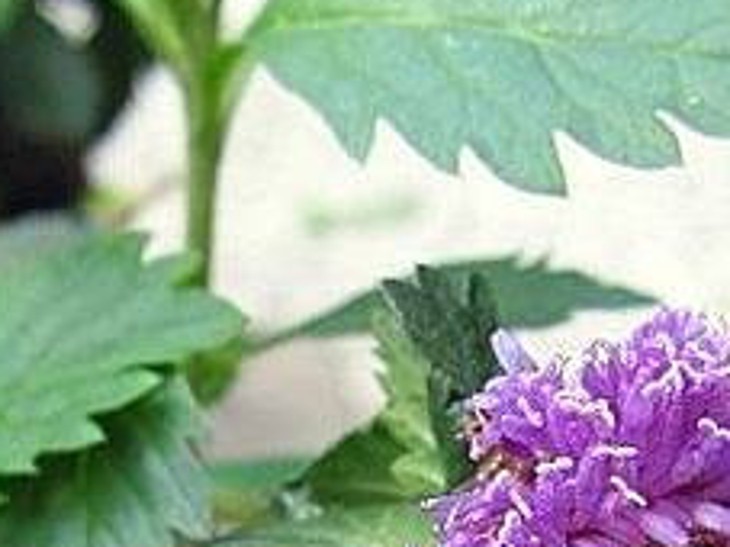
lens-to-green stem at pixel 200,168 distance - 21.7 cm.
point 188,320 camera depth - 20.0 cm.
more distant: point 310,33 or point 654,497 - Point 310,33.
range point 445,329 to the green stem at pixel 200,168 - 4.3 cm.
point 445,329 camera distance - 18.0 cm.
point-to-point distance point 654,497–point 310,33 - 4.8 cm.
